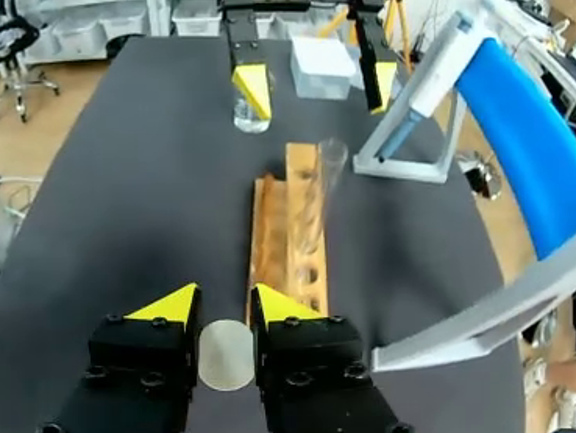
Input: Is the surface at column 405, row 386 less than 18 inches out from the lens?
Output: yes
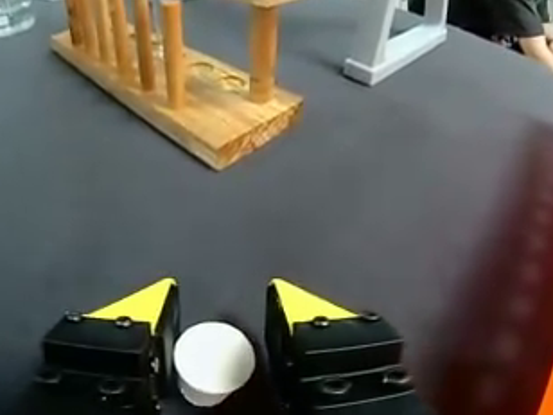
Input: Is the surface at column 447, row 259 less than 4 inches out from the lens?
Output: no
